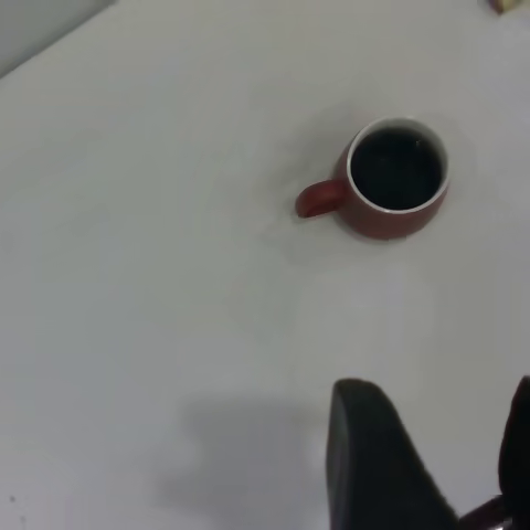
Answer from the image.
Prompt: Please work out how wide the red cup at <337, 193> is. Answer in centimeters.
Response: That'd be about 10.4 centimeters.

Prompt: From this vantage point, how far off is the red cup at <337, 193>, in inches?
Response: I'd estimate 22.0 inches.

